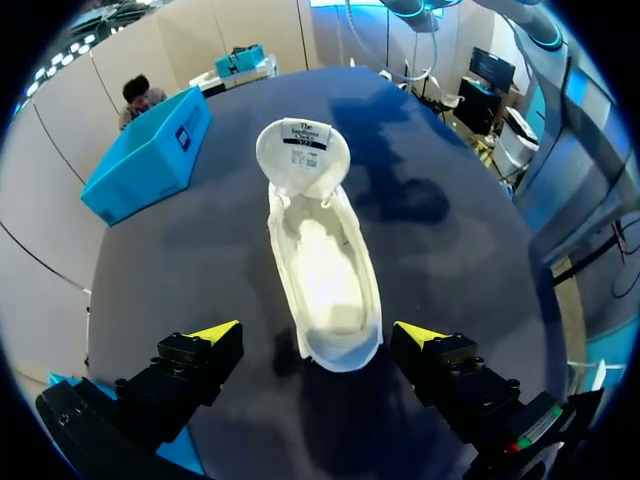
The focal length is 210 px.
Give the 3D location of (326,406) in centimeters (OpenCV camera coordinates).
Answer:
(0.9, 17.9, 18.5)

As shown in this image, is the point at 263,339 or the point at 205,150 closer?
the point at 263,339

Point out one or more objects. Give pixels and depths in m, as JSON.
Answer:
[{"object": "tongue", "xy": [303, 151], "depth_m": 0.153}]

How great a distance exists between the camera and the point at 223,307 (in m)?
0.25

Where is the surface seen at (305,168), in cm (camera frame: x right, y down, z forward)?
(-1.0, -6.2, 16.4)

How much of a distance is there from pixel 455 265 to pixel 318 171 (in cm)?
22.4

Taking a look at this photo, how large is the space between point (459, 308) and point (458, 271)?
0.170 ft

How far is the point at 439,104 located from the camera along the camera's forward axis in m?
1.43

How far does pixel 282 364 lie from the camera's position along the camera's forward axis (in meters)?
0.21

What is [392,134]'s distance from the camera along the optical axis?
0.39 m

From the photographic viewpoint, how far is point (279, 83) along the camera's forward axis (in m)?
0.63

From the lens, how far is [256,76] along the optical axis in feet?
4.01

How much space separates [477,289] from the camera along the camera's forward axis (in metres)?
0.23

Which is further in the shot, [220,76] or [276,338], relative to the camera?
[220,76]

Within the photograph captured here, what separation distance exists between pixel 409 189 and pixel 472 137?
2245 millimetres

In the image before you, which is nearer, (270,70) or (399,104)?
(399,104)

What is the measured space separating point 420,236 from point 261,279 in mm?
225

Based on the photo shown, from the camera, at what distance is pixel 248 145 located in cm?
41.8
